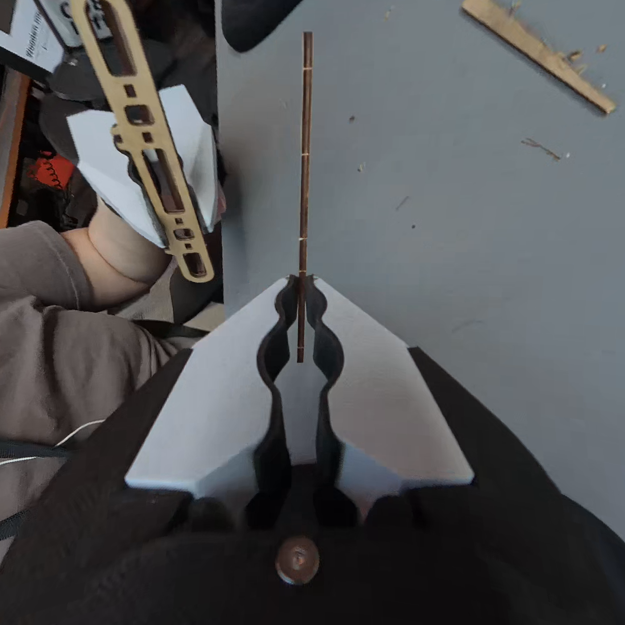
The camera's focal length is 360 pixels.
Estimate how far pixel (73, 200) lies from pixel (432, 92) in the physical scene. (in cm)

It's about 405.7cm.

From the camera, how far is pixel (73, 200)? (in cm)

The camera is 334.6cm from pixel (73, 200).

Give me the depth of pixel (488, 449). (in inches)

Somewhere near 2.8in.

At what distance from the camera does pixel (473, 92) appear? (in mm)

That's 165mm.

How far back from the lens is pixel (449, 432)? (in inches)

2.9in or so.

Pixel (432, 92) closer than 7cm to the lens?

no

